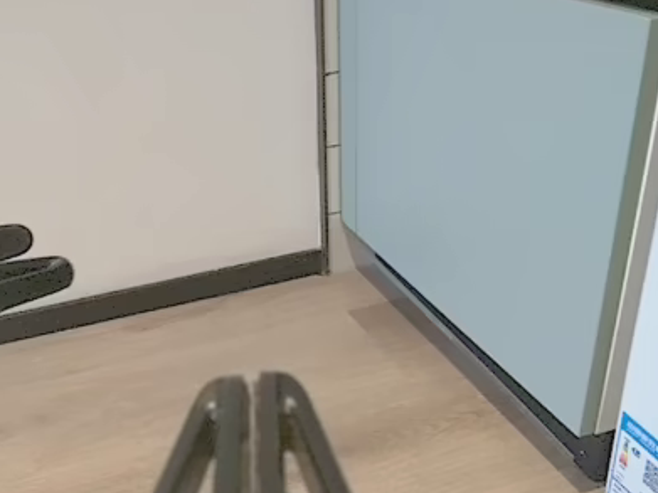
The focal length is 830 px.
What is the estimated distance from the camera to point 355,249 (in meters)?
1.351

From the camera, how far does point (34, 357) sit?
1156mm

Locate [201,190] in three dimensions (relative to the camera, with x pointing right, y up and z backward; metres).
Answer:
(-0.192, 0.081, -1.222)

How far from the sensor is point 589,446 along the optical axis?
833mm

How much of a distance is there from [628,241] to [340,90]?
600 millimetres

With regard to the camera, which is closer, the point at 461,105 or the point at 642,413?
the point at 642,413

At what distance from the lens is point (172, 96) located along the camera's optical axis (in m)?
1.151

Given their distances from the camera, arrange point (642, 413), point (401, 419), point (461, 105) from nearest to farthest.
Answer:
1. point (642, 413)
2. point (461, 105)
3. point (401, 419)

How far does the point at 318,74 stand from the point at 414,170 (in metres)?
0.272

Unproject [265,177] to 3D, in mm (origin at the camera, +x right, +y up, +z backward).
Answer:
(-98, 102, -1243)

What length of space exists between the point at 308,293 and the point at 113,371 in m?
0.338

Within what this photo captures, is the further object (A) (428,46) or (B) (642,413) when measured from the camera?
(A) (428,46)

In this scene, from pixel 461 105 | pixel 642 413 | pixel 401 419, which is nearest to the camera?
pixel 642 413

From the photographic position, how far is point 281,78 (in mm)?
1188

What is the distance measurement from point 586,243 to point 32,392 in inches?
28.99

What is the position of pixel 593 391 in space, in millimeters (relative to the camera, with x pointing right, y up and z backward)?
(240, -134, -768)

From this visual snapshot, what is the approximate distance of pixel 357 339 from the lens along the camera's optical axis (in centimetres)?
117.0

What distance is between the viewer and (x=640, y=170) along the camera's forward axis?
664 mm

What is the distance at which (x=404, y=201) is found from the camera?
1.055 meters

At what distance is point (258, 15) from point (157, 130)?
8.32 inches

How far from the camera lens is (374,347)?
1142 mm

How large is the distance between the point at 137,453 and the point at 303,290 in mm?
447
